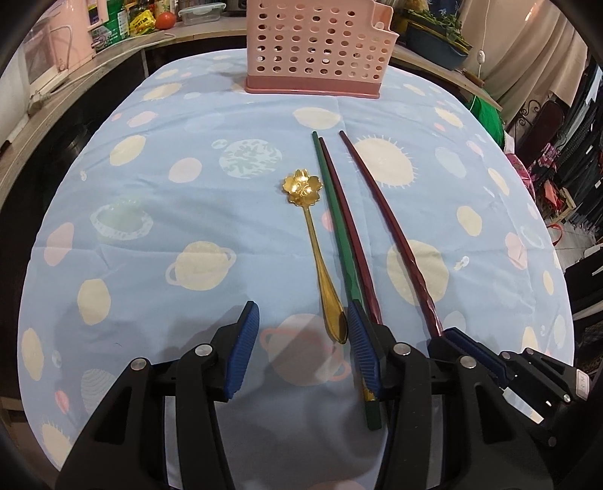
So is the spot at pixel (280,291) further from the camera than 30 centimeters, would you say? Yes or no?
No
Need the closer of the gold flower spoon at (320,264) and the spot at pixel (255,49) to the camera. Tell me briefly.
Closer: the gold flower spoon at (320,264)
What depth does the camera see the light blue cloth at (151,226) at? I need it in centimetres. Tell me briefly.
14.0 centimeters, roughly.
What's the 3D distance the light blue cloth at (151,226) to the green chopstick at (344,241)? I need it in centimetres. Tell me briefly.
It comes to 13.7 centimeters.
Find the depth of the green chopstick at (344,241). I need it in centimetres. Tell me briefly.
15.2 centimeters, roughly.
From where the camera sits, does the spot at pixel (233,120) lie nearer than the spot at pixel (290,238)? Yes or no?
No
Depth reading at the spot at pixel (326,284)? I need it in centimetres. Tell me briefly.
About 13.7 centimeters from the camera.
